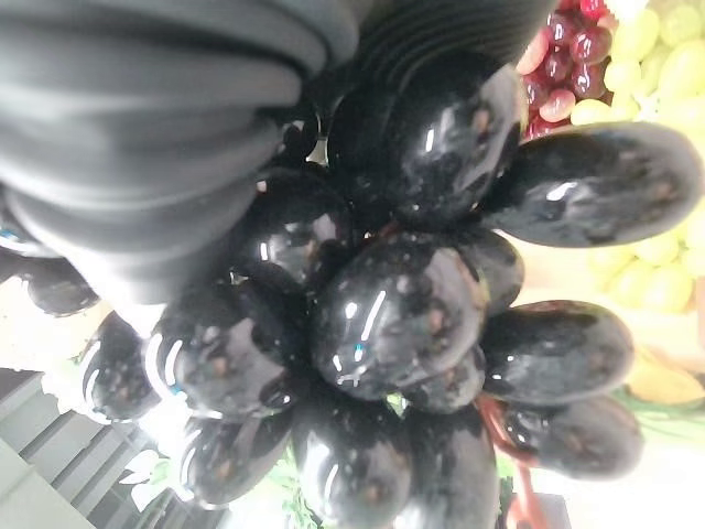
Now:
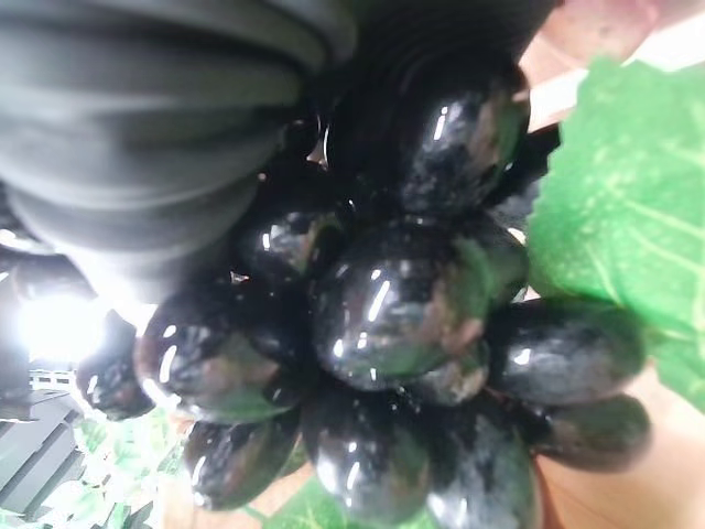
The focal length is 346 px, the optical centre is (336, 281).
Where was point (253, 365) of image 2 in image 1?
moved
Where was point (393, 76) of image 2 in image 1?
on the gripper
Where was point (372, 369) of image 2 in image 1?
moved
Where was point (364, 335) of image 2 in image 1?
moved
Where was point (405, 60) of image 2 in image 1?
on the gripper
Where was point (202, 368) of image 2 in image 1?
moved
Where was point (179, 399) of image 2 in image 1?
on the gripper
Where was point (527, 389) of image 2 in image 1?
on the gripper
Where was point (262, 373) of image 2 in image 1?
moved
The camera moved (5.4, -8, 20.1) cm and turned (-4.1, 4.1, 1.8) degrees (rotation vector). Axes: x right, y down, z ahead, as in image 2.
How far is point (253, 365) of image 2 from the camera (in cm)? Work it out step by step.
Same point in image 1: it moved, so can't triangulate
Estimated depth ≈ 6.5 cm
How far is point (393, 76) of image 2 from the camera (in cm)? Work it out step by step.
Same point in image 1: it moves with the camera, so can't triangulate
Estimated depth ≈ 6.8 cm
